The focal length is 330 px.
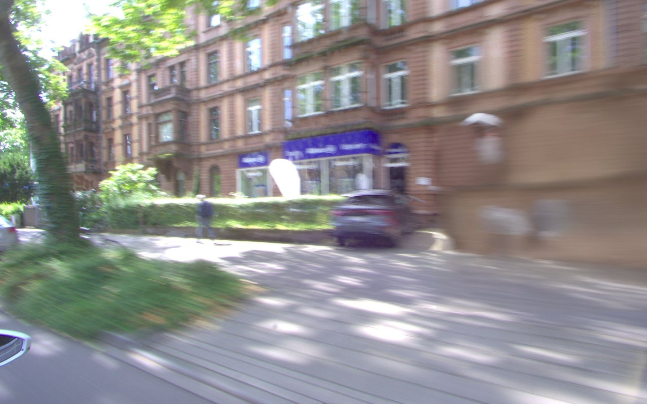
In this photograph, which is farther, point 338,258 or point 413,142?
point 413,142

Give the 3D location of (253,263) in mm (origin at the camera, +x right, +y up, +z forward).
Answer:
(-1659, -1268, 7831)

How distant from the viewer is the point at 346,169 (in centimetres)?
1716

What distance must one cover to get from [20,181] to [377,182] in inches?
1374

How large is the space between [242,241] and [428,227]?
8254mm

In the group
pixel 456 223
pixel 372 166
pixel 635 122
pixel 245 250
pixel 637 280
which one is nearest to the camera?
pixel 637 280

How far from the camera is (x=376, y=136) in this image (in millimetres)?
15520

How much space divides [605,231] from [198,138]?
22507 millimetres

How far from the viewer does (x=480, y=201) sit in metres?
14.6

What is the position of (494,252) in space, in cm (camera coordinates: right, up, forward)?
(450, -112, 870)

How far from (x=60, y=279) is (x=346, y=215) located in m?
6.57

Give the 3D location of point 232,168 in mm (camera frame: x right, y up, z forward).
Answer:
(-5989, 2522, 21625)

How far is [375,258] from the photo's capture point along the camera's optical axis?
823 centimetres

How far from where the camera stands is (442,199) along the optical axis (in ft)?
50.8

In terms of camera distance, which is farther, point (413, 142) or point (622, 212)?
point (413, 142)

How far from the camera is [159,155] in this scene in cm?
2312

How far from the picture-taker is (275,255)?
29.1 ft

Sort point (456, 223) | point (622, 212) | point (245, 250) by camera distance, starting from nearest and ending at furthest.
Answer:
point (622, 212) → point (245, 250) → point (456, 223)

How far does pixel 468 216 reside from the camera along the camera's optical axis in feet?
48.9

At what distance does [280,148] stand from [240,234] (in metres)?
7.71

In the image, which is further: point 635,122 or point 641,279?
point 635,122

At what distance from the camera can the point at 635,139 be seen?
11.3m

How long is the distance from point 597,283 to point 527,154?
31.7ft
